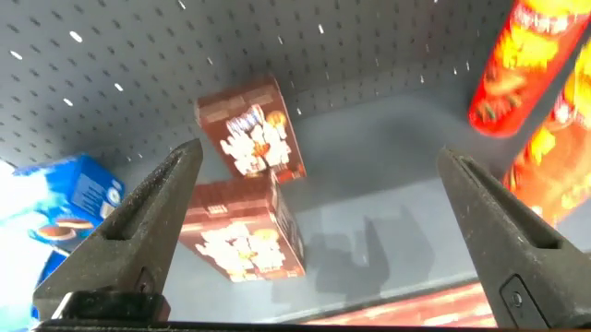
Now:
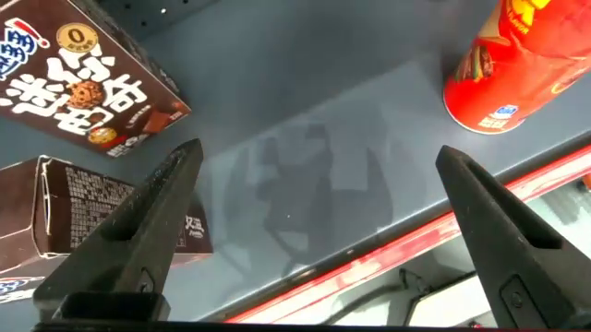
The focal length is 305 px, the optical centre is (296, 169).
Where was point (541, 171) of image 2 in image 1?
hidden
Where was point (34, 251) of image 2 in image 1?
[270, 214]
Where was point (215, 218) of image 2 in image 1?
[312, 249]
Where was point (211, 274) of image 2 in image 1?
[302, 287]
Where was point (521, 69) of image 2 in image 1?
[540, 186]
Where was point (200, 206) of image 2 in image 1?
[303, 238]
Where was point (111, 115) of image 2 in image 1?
[264, 167]
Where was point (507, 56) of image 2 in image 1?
[530, 177]
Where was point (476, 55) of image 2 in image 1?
[511, 172]
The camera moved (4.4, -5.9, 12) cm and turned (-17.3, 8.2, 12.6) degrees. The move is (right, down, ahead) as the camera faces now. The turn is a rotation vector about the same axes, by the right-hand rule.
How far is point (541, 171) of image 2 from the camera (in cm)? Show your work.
Match in image 1: hidden, so can't triangulate
Depth ≈ 23.6 cm
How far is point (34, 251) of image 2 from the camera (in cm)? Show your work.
Match in image 1: (270, 214)
Lens distortion: small
With the camera's turn undone = (270, 214) rotated by (17.3, -8.2, -12.6) degrees = (226, 131)
Disparity in x = 226 − 34 = 192 px
Pixels from centre = 226 − 296 = -70 px
Depth = (focal length × move right − pixels from centre × move ahead) ÷ disparity = (305 × 4.4 − (-70) × 12) ÷ 192 = (1342 − (-840)) ÷ 192 = 2182 ÷ 192 = 11.4 cm
